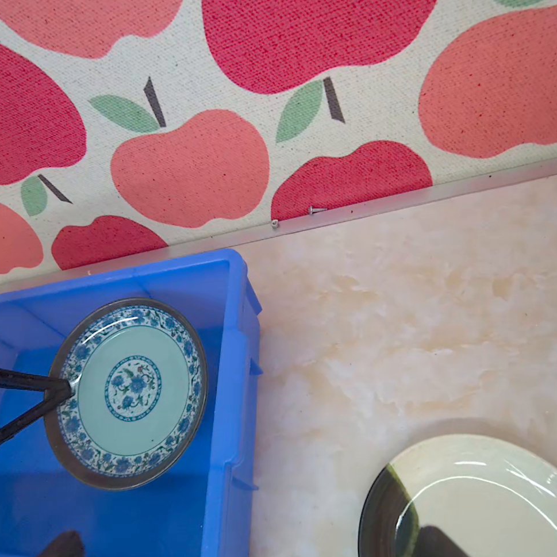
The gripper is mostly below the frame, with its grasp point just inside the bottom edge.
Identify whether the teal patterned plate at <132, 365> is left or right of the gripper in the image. left
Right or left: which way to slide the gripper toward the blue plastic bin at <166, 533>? left
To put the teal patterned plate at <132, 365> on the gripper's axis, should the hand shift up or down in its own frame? down
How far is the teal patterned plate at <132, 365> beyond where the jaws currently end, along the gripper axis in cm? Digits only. 23.4
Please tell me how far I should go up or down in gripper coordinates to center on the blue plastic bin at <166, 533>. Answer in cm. 20.8 down
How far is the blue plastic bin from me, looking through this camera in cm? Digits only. 33.1
